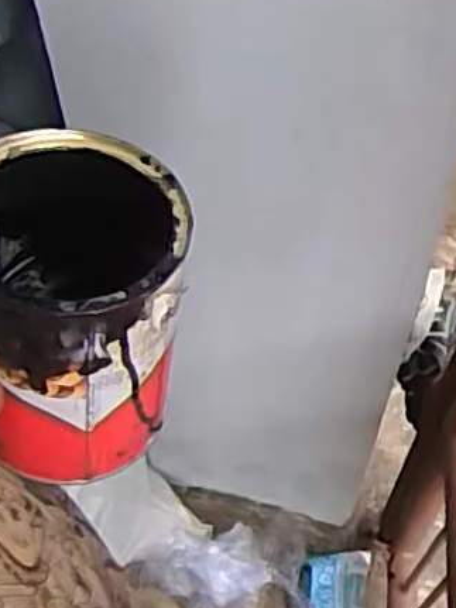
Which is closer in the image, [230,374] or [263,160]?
[263,160]

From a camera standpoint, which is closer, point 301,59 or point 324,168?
point 301,59

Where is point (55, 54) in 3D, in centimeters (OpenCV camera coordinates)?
(-13.7, -19.9, 67.9)

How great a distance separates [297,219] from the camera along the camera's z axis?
761 millimetres

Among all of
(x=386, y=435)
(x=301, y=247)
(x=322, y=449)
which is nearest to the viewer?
(x=301, y=247)

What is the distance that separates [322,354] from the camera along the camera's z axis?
958 mm

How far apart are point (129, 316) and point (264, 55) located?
386mm

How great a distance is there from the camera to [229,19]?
2.087ft

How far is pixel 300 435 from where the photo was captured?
1.153 meters

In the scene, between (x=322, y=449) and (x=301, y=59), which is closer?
(x=301, y=59)

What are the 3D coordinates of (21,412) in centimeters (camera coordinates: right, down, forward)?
(-8.9, 4.7, 36.6)

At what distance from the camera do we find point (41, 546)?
1.248 ft

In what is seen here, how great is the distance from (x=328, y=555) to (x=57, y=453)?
1.123 m

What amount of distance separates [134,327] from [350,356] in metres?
0.637

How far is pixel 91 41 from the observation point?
2.198ft

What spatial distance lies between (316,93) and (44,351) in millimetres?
405

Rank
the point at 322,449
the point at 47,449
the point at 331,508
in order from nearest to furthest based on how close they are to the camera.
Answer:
the point at 47,449 → the point at 322,449 → the point at 331,508

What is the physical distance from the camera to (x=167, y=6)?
2.109 feet

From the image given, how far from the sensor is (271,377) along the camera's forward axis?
3.394 ft

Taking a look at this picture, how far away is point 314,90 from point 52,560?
16.58 inches

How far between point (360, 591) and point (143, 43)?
3.231 feet

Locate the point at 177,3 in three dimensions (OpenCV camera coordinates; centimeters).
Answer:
(-3.8, -22.6, 64.0)

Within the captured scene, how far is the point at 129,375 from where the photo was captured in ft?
1.168
